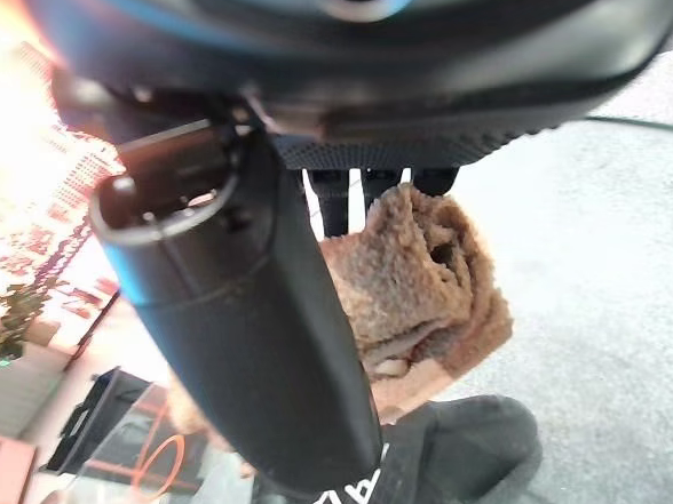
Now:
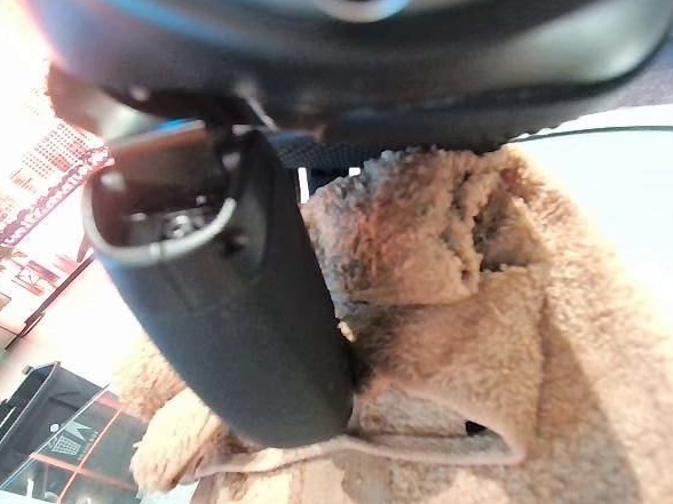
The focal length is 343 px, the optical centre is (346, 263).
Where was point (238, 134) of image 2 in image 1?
on the gripper
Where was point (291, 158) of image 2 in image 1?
on the gripper
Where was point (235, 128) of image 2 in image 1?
on the gripper
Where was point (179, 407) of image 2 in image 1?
hidden
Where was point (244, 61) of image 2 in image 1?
on the gripper
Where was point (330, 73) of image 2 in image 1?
on the gripper
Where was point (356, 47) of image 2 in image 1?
on the gripper
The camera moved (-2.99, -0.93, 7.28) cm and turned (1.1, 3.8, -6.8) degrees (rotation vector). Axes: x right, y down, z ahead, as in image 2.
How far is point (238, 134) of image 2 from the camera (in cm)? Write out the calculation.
Same point in image 1: it moves with the camera, so can't triangulate
Depth ≈ 5.2 cm
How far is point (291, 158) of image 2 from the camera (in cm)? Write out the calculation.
Same point in image 1: it moves with the camera, so can't triangulate
Depth ≈ 7.0 cm
